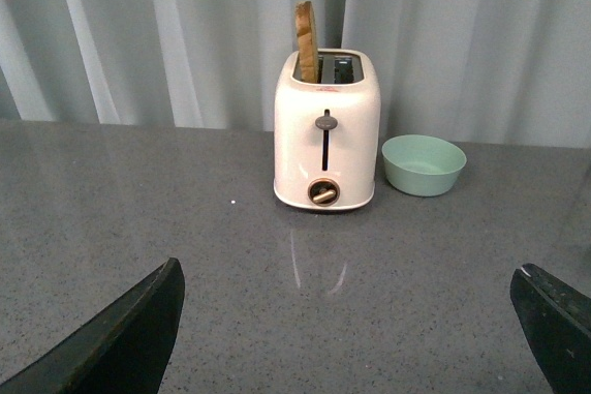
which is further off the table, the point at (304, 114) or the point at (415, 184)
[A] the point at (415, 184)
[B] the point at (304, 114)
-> B
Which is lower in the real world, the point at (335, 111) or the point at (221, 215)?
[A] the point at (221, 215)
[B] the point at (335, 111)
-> A
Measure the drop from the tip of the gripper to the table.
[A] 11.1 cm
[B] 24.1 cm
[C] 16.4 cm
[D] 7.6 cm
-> B
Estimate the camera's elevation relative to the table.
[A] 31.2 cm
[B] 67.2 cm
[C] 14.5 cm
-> A
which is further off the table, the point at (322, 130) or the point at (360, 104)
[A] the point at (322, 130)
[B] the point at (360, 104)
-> B
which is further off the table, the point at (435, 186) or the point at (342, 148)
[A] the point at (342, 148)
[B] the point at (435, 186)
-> A
